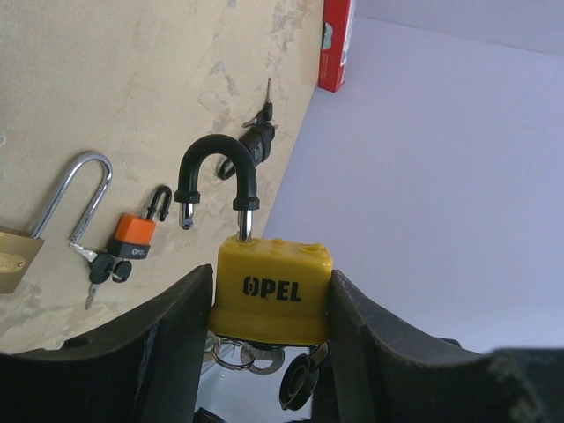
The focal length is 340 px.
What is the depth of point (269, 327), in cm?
12.6
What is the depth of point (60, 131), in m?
0.257
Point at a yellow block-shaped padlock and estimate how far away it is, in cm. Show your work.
Pixel: (273, 281)
Edge pixels: (267, 342), (274, 238)
Size in the image = sqrt((274 - 267)^2 + (342 - 238)^2) = 104 px
True size ≈ 3.9 cm
Depth = focal length * true size / size in the image = 340 * 3.9 / 104 = 12.8 cm
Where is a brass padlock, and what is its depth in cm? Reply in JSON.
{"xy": [20, 247], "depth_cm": 24.7}
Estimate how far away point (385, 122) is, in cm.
70.3
